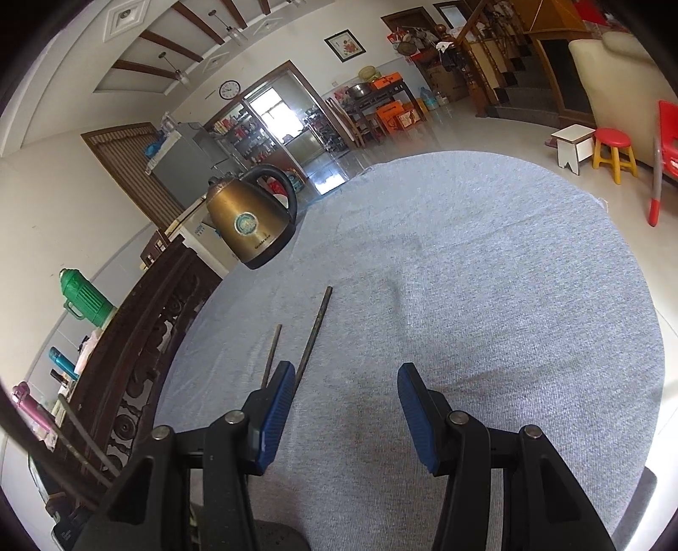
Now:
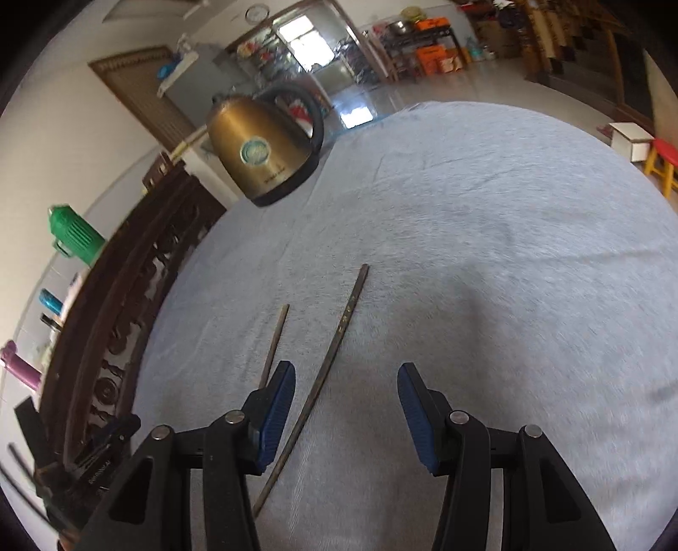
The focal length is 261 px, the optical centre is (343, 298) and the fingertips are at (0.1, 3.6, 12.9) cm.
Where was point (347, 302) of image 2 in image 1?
[318, 311]
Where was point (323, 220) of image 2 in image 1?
[301, 267]
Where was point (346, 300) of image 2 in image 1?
[318, 310]
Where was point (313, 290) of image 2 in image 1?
[298, 311]
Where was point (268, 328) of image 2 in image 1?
[268, 344]
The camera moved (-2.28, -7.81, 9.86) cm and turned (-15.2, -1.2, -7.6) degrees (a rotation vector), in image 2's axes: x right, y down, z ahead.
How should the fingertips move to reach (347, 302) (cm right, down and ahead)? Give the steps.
In image 1: (318, 311)
Lens distortion: small
With the camera's turn undone = (318, 311) rotated by (15.2, 1.2, 7.6) degrees = (326, 238)
Shift in y = 238 - 302 = -64 px
Pixels from centre = 238 - 298 = -60 px
Depth = (focal length * move down - pixels from centre * move ahead) / shift = (261 * (-7.81) - (-60) * 9.86) / (-64) = (-2038.41 - (-591.6)) / (-64) = -1446.81 / (-64) = 22.6 cm
Right of the camera = (x - centre x) * depth / focal length = (347 - 343) * 22.6 / 261 = 0.3 cm
Down from the camera = (y - centre y) * depth / focal length = (302 - 298) * 22.6 / 261 = 0.3 cm
From the fingertips = (right, down, depth) - fingertips = (0.3, 0.3, 22.6) - (0.1, 3.6, 12.9) = (0.2, -3.3, 9.7) cm
If I closed now, would that point be between the fingertips? no
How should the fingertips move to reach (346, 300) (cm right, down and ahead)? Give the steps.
In image 1: (318, 310)
Lens distortion: small
With the camera's turn undone = (318, 310) rotated by (15.2, 1.2, 7.6) degrees = (326, 237)
Shift in y = 237 - 300 = -63 px
Pixels from centre = 237 - 298 = -61 px
Depth = (focal length * move down - pixels from centre * move ahead) / shift = (261 * (-7.81) - (-61) * 9.86) / (-63) = (-2038.41 - (-601.46)) / (-63) = -1436.95 / (-63) = 22.8 cm
Right of the camera = (x - centre x) * depth / focal length = (346 - 343) * 22.8 / 261 = 0.3 cm
Down from the camera = (y - centre y) * depth / focal length = (300 - 298) * 22.8 / 261 = 0.2 cm
From the fingertips = (right, down, depth) - fingertips = (0.3, 0.2, 22.8) - (0.1, 3.6, 12.9) = (0.2, -3.4, 9.9) cm
If I closed now, would that point be between the fingertips? no
